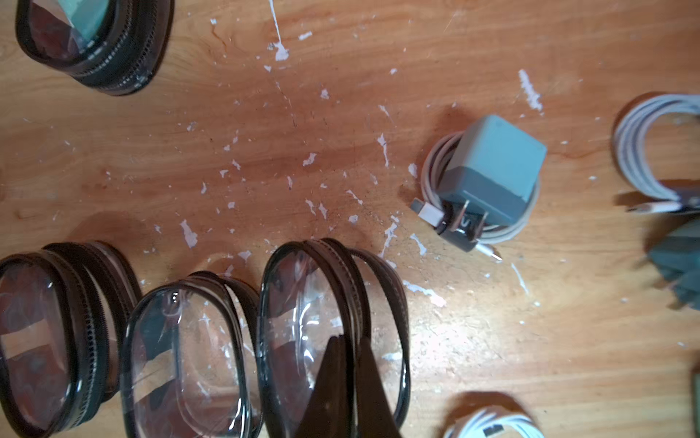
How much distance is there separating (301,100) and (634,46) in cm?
22.3

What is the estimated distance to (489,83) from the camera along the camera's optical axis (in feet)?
0.54

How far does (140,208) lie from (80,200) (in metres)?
0.05

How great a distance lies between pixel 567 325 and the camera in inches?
6.13

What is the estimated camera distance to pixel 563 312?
15.6cm

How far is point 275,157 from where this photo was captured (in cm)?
17.4

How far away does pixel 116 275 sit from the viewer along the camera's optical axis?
6.74 inches

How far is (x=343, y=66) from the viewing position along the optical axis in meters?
0.17

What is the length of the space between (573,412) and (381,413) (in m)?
0.17

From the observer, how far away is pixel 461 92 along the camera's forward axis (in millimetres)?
166

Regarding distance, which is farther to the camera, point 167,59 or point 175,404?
point 167,59

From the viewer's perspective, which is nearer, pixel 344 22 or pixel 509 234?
pixel 509 234

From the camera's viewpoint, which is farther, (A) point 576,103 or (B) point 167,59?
(B) point 167,59

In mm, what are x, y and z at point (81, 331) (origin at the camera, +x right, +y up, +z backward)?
(-160, -66, -143)

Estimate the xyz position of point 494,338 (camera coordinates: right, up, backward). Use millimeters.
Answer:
(91, -77, -158)

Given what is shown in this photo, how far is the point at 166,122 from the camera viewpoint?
181 mm

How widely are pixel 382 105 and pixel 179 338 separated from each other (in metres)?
0.19
